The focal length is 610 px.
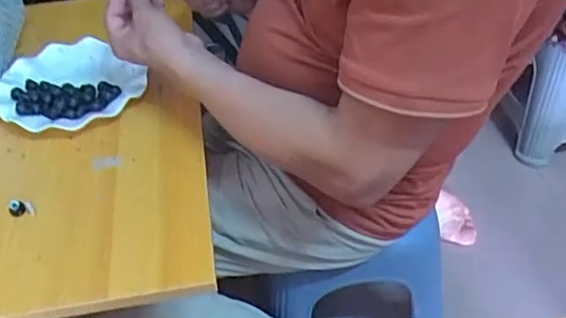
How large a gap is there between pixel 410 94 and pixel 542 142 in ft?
3.139

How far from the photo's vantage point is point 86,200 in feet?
2.108

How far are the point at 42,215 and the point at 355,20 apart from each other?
0.377 meters

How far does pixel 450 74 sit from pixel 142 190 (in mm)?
351

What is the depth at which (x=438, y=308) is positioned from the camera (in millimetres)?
948

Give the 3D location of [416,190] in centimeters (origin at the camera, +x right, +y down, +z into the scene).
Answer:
(15.8, 3.7, 71.8)

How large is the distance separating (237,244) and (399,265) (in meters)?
0.251

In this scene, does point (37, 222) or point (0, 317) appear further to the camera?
point (37, 222)

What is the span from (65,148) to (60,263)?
16.9cm

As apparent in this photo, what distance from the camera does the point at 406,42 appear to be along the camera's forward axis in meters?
0.481

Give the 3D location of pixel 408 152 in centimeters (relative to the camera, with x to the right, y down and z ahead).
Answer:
(11.1, -0.6, 53.8)

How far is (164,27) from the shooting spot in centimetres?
66.0

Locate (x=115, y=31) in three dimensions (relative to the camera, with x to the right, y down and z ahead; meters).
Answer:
(-0.191, -0.145, 0.699)

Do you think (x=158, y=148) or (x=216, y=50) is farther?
(x=216, y=50)

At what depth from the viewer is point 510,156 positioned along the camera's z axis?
134.7 centimetres

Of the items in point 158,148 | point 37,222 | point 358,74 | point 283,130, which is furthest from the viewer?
point 158,148

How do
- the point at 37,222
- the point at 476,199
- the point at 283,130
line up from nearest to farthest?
the point at 283,130 < the point at 37,222 < the point at 476,199

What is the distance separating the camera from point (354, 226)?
736 mm

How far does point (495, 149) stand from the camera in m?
1.326

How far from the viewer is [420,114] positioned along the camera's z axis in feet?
1.606

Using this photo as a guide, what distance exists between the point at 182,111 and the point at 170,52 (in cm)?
12.8

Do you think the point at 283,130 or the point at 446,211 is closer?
the point at 283,130

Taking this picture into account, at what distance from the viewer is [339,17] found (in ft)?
1.880
